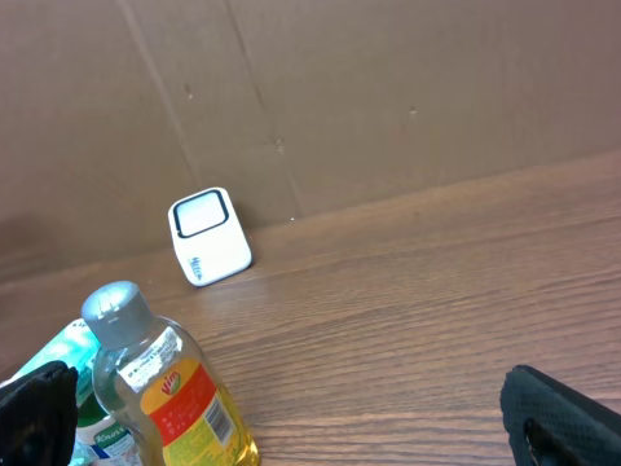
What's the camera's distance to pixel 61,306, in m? The camera is 0.635m from pixel 61,306.
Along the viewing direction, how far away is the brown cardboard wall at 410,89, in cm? I'd estimate 54.8cm.
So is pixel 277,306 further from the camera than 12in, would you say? yes
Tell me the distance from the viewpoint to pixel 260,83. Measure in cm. It's about 57.3cm away.
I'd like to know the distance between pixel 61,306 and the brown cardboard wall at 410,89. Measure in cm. About 60.2cm.
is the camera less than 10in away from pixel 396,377 no
